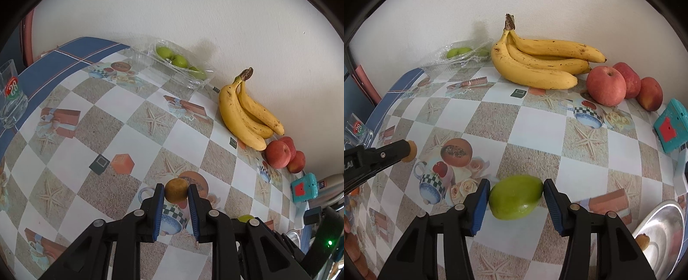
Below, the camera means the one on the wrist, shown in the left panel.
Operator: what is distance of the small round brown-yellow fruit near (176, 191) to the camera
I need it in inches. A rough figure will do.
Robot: Approximately 5 inches.
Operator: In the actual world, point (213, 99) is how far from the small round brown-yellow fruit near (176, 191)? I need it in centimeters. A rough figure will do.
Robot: Roughly 27 centimeters.
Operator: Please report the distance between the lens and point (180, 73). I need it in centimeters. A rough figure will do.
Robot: That's 23 centimeters.
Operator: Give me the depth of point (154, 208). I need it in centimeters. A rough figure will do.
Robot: 8 centimeters.
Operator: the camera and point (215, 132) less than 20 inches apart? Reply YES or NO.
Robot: YES
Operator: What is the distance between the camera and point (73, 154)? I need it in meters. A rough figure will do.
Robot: 0.15 meters or so.
